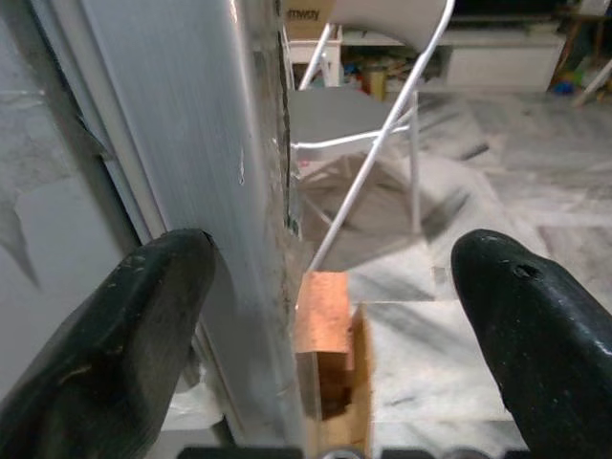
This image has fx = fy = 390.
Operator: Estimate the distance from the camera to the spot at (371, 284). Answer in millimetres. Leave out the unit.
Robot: 1090
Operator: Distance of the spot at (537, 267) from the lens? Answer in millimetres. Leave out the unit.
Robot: 75
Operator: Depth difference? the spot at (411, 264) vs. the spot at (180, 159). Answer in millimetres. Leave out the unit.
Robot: 1060
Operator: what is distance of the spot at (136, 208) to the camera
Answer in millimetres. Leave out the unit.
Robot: 97
